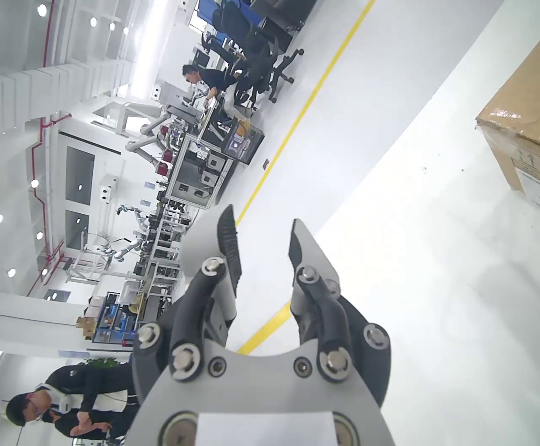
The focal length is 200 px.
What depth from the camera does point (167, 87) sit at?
7.917m

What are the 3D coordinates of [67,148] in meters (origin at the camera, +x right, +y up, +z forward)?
(-6.588, 2.588, 6.350)

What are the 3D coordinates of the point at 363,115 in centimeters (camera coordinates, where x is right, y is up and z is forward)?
(66.4, 73.5, 131.3)

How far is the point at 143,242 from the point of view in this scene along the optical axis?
500.7cm

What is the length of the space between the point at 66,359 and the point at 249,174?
724.4cm

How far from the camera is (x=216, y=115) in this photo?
2860 millimetres

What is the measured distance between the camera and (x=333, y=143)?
1.495 meters

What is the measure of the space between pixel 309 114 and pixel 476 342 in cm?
205.5

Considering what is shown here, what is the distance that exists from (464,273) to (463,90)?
30.3 cm

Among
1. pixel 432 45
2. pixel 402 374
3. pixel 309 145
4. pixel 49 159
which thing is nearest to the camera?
pixel 402 374

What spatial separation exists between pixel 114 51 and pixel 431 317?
1044.4cm

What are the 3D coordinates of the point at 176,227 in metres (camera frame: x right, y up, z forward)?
(-2.385, -0.039, 5.525)

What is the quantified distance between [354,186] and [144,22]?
9.494 m

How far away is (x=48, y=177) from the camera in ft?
20.465

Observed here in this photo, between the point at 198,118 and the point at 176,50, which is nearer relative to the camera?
the point at 198,118

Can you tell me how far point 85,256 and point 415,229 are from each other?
6879 millimetres

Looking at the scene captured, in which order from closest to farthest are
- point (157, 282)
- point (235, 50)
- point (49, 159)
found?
1. point (235, 50)
2. point (157, 282)
3. point (49, 159)

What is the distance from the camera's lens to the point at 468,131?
0.289 m

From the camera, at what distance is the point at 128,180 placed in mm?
7273

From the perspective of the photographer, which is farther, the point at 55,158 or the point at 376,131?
the point at 55,158

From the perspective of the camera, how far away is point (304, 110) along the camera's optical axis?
1.970 metres

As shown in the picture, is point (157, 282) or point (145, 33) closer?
point (157, 282)

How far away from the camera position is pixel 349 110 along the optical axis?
143.0 centimetres
